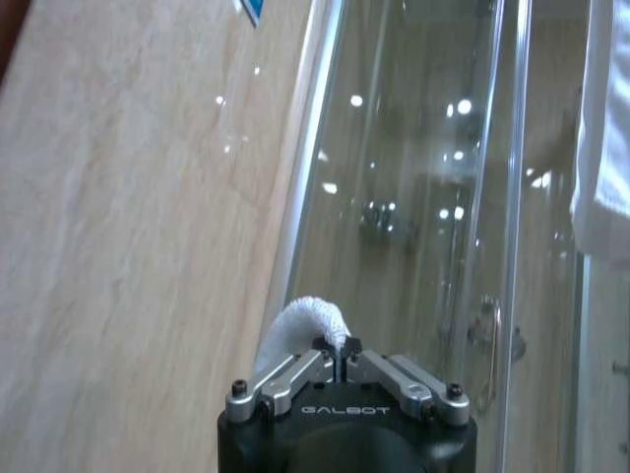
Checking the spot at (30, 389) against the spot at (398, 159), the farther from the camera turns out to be the spot at (398, 159).
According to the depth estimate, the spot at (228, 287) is 52.8 centimeters from the camera.
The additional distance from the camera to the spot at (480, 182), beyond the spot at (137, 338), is 48.6 centimeters.
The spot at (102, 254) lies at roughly 32.6 centimeters from the camera.
